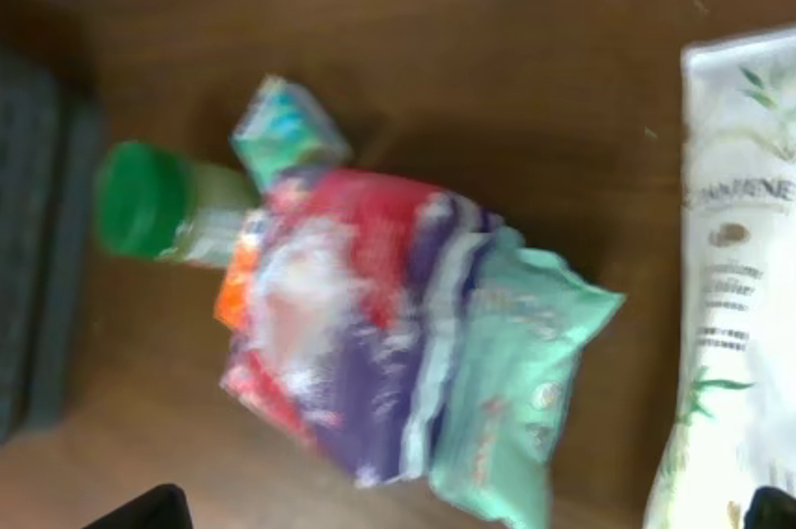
Input: Would sliding the tube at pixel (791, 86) rightward in the image start closing the horizontal gap to the mint-green packet at pixel (537, 311)?
Output: No
Input: If a robot asked for the rightmost of the tube and the green lid picked the tube, did it make a mistake?
Output: No
Input: Which way, leftward or rightward in the camera's view, must the mint-green packet at pixel (537, 311) be slid to knock into the green lid?
Output: Leftward
Input: Suppose scene points in front of the lens get negative z values. Which object's z is the maximum of the two, the mint-green packet at pixel (537, 311) or the green lid?
Output: The mint-green packet
